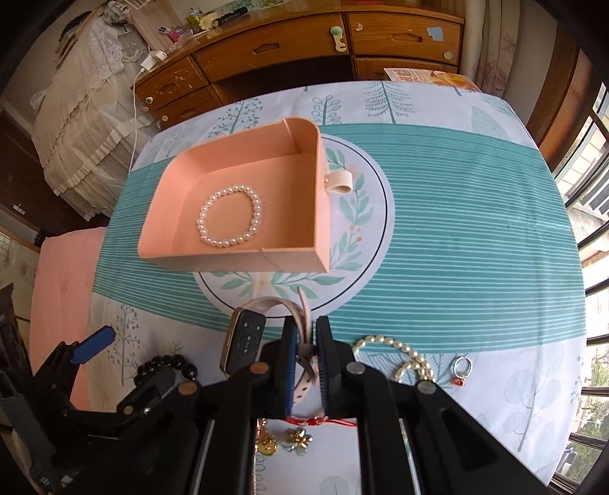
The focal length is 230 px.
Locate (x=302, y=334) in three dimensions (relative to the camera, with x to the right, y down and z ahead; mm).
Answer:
(-2, 37, 116)

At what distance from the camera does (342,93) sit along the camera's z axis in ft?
0.825

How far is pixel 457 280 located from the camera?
5.99 inches

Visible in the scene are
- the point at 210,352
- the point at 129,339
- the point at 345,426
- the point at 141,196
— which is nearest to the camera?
the point at 345,426

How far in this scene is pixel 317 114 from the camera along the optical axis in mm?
244

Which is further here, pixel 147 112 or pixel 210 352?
pixel 147 112

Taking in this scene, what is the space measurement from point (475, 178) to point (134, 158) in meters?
1.280

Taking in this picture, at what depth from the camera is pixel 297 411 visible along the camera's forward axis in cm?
15.1

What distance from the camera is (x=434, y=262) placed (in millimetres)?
161

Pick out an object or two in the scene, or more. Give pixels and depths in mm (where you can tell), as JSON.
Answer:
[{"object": "ring", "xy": [461, 368]}, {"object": "white pearl bracelet", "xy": [229, 215]}, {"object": "pink-banded watch", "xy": [244, 345]}, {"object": "pink tray", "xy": [244, 263], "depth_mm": 171}, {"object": "pearl strand", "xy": [396, 354]}, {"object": "black bead bracelet", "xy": [166, 362]}]

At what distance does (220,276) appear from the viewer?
8.00 inches

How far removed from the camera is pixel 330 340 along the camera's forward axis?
0.325 feet

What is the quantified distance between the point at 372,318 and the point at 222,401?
12.5 cm

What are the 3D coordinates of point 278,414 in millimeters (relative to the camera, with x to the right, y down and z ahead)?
(-9, 51, 66)

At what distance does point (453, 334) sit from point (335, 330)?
90 millimetres

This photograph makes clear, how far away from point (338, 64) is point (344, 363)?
802 millimetres

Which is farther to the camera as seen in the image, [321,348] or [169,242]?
[169,242]

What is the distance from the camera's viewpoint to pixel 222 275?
0.203 metres
